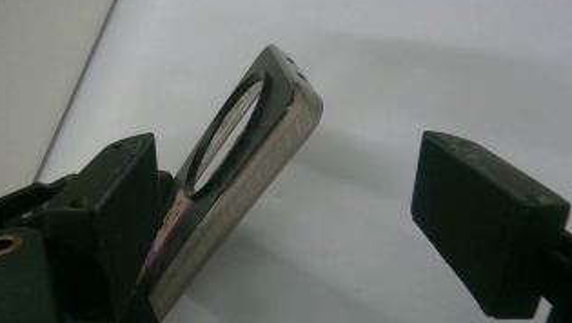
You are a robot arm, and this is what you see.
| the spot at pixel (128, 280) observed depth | 80 mm |
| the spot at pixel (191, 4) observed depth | 313 mm |
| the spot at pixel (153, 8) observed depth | 339 mm |
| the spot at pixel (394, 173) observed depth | 197 mm |
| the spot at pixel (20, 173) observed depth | 334 mm |
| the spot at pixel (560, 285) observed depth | 68 mm |
